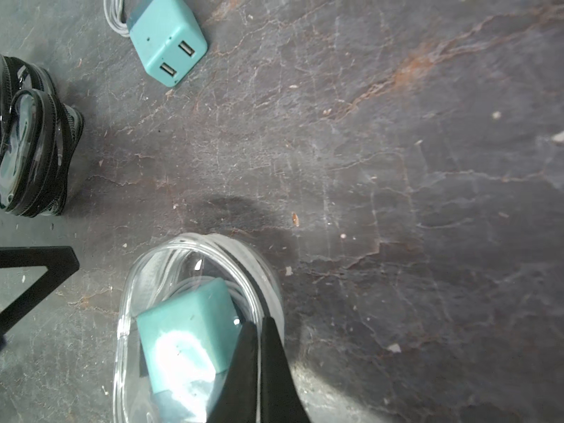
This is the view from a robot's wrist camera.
How distant is the teal adapter at [186, 329] from the gripper fingertips? Reply in plain English.
The distance from the fingertips to the teal adapter at [186, 329] is 3.1 cm.

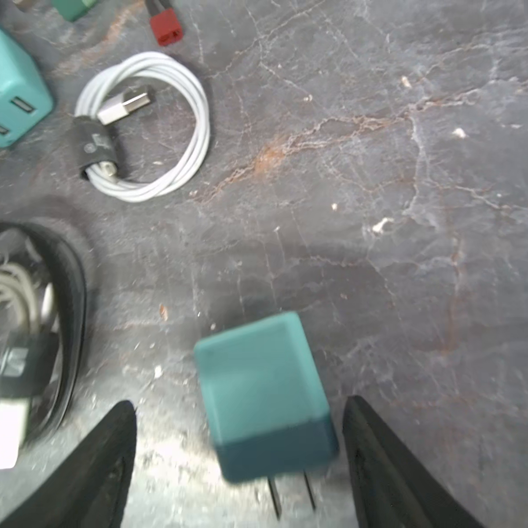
How distant is the white coil from the gripper fingertips? Reply in plain English.
The distance from the fingertips to the white coil is 10.9 cm.

